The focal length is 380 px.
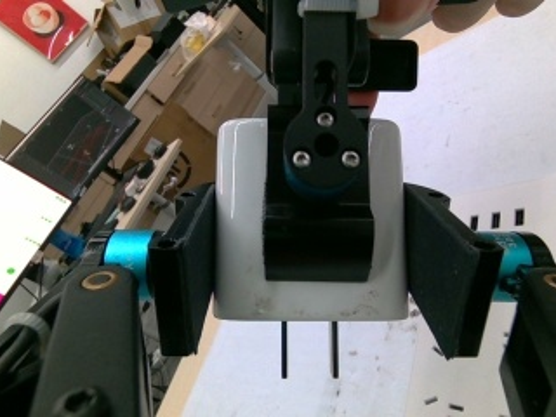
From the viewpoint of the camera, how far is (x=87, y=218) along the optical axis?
188.9 cm

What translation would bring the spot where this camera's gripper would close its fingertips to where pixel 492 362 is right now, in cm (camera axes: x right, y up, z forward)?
(10.5, -7.4, 8.6)

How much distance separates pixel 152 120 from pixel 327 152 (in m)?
2.328

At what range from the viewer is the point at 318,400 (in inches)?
11.78

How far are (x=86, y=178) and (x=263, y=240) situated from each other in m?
1.697

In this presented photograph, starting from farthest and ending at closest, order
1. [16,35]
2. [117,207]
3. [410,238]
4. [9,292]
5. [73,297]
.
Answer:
1. [16,35]
2. [117,207]
3. [9,292]
4. [410,238]
5. [73,297]

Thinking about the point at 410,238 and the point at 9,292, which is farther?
the point at 9,292

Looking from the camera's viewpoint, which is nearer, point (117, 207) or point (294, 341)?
point (294, 341)

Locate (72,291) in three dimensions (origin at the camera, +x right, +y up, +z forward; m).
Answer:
(-0.035, -0.014, 0.064)

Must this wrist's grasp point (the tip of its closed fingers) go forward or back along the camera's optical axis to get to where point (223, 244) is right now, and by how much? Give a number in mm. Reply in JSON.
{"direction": "back", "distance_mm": 24}

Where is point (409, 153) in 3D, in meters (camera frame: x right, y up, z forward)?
(0.136, 0.057, 0.392)

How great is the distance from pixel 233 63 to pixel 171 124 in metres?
0.734

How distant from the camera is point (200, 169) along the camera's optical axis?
7.605ft

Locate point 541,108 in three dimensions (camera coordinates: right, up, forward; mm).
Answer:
(213, 81, 305)

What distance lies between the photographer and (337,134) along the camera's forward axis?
7.6cm

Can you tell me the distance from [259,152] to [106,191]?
2.135 metres

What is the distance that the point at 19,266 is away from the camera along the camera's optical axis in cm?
134.1

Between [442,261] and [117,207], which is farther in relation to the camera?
[117,207]

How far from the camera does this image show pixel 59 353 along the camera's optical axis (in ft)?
0.167

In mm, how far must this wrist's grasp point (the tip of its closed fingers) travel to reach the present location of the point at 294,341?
271

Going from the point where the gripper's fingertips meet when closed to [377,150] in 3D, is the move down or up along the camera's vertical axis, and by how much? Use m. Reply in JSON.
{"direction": "up", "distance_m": 0.022}

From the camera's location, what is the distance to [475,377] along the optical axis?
20.1 cm

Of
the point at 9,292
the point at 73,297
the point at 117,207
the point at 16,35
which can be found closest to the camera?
the point at 73,297

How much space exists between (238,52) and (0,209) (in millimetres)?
1792

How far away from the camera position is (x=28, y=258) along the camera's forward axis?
136.2 cm

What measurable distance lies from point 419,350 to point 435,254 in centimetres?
18.0

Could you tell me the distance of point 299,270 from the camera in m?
0.083
